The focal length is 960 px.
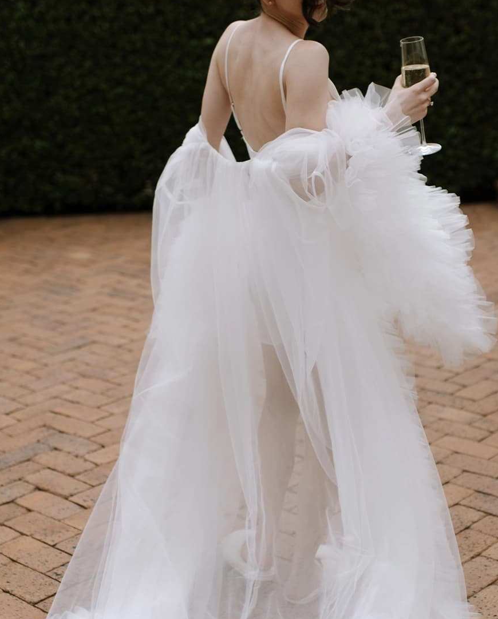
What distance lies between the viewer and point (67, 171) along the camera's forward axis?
7.97 meters

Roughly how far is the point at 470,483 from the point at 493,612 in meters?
0.81

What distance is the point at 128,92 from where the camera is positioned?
25.6ft

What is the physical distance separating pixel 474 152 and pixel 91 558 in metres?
6.10

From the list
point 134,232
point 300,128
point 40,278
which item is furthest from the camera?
point 134,232

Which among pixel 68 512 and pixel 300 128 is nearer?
pixel 300 128

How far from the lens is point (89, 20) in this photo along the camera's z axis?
7.64m

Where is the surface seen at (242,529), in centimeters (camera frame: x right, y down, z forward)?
(-2, 62, 274)

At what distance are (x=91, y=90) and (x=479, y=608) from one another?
602 cm

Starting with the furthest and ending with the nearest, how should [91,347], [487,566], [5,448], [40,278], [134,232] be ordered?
[134,232]
[40,278]
[91,347]
[5,448]
[487,566]

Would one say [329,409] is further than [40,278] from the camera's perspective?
No

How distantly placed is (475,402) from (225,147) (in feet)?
6.46

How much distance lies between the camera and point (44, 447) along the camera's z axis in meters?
3.90

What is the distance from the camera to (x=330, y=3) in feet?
7.97

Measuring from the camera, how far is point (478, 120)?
7809 mm

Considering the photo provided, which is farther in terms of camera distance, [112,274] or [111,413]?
[112,274]

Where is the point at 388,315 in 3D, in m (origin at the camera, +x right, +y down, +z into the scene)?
(0.36, 0.02, 2.49)

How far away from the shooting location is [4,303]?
5.83 meters

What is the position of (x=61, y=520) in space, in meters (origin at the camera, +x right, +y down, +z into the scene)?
(-0.63, 0.72, 3.32)

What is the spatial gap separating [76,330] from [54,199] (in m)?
2.99

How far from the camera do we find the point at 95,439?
3936mm

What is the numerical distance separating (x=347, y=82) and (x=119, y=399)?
14.4 ft

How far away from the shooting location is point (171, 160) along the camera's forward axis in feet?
9.02
